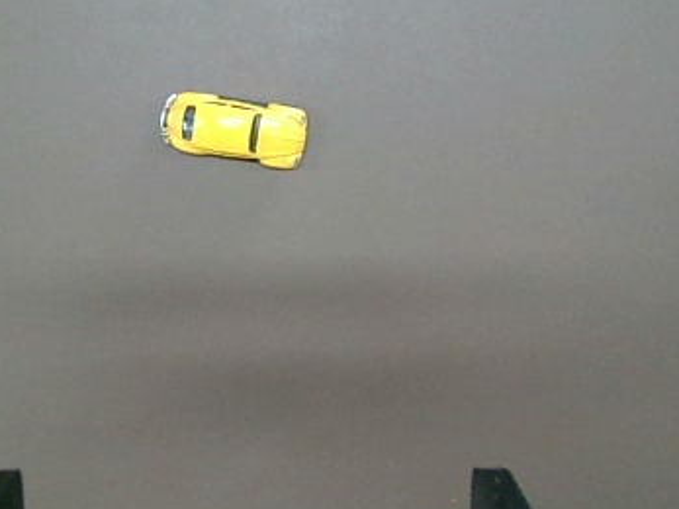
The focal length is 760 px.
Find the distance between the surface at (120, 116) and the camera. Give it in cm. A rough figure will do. Looks like 58 cm.
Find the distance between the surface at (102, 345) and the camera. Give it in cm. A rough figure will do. It's about 61 cm away.
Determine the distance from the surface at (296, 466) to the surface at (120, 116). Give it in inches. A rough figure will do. Around 12 in, point to point.
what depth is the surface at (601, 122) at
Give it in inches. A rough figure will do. Approximately 24 in.
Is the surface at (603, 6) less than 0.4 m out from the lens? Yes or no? No
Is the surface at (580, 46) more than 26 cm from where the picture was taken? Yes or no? Yes
